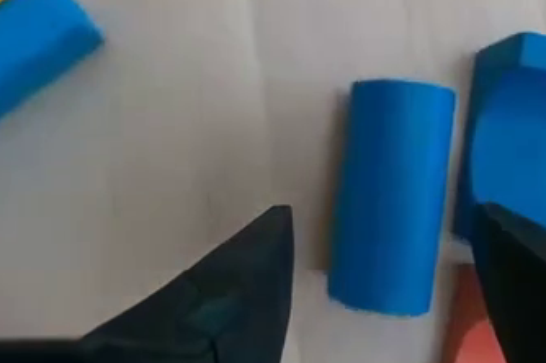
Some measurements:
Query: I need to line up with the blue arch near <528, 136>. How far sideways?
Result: It's 2.0 inches right.
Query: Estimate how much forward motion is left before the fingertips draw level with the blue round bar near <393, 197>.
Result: 1.2 inches more.
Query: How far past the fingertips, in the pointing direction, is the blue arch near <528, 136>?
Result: 2.1 inches or so.
